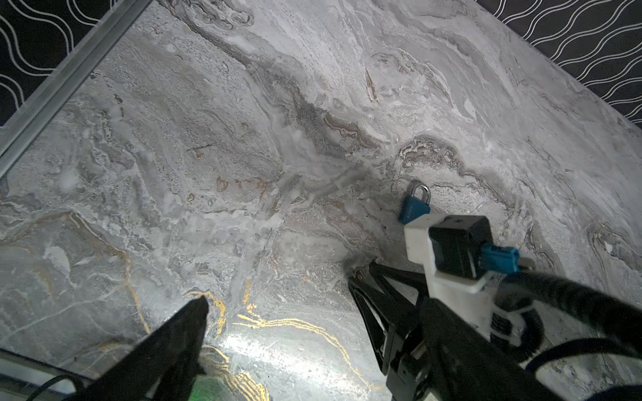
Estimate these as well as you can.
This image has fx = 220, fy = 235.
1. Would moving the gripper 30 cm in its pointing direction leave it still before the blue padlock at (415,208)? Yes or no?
No.
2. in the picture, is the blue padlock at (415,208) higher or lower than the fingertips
In the picture, the blue padlock at (415,208) appears higher than the fingertips.
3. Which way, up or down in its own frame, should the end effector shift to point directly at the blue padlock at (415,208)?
Move down.
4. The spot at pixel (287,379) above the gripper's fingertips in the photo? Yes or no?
No.
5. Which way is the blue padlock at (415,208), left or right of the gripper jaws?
It's right for the blue padlock at (415,208).
